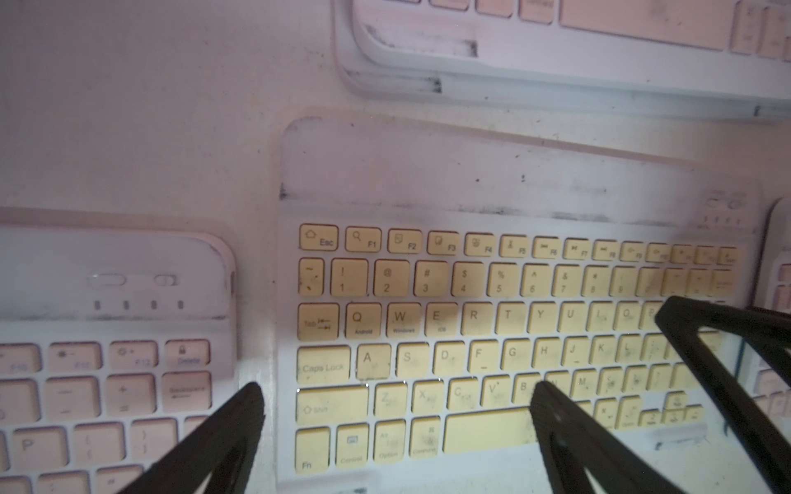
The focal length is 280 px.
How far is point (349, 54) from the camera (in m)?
0.10
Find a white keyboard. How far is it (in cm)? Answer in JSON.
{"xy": [484, 259], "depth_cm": 12.4}
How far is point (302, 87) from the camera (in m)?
0.10
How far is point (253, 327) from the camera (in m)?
0.11
